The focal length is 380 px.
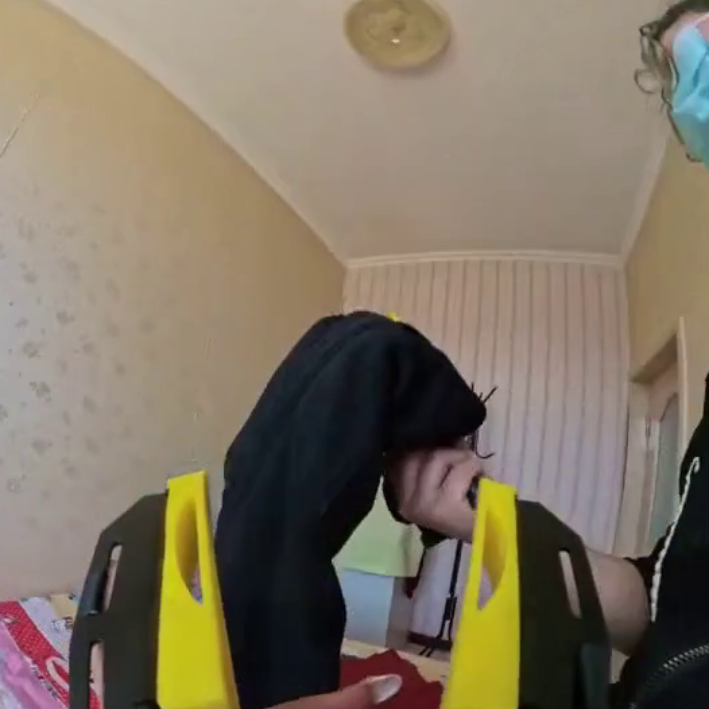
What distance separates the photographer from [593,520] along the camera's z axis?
8.253 feet

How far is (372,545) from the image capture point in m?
2.37

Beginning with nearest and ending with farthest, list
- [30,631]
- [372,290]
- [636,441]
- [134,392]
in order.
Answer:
[30,631] < [134,392] < [636,441] < [372,290]

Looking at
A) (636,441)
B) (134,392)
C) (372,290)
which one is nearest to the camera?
(134,392)

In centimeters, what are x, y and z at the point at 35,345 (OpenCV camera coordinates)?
(-131.9, -14.5, 129.5)

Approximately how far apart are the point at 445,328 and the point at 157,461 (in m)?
2.60

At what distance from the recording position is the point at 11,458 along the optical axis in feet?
3.71

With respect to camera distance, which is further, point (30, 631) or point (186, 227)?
point (186, 227)

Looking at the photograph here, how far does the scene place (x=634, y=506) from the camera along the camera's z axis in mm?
2372

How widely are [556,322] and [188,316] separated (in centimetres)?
289.9

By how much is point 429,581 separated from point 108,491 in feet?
8.09

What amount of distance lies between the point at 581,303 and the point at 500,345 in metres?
0.87

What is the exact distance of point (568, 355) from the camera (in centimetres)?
304.4

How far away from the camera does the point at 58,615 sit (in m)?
1.00

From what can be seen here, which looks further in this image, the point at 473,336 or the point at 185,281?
the point at 473,336

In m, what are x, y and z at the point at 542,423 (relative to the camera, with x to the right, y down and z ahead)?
(1.562, 0.494, 2.914)

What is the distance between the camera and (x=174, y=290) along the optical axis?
2029 mm

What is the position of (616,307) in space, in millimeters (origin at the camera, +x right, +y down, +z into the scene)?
(2331, -578, 3051)

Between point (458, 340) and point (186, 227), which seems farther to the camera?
point (458, 340)

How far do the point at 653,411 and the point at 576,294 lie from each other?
1227mm

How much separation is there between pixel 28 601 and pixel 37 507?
420 mm

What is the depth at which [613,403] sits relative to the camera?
9.165 ft

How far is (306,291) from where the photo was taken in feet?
10.77
